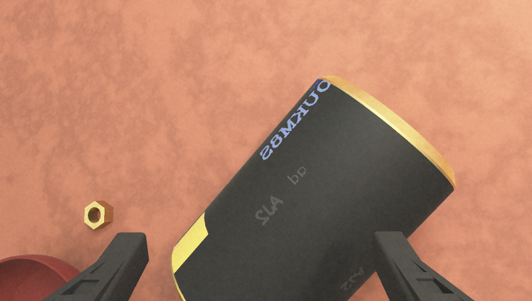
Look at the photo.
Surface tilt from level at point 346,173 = 4°
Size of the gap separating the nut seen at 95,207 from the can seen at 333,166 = 80 mm
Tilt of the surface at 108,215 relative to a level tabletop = 90°
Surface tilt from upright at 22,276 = 48°
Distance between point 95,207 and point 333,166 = 180 mm
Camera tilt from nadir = 19°
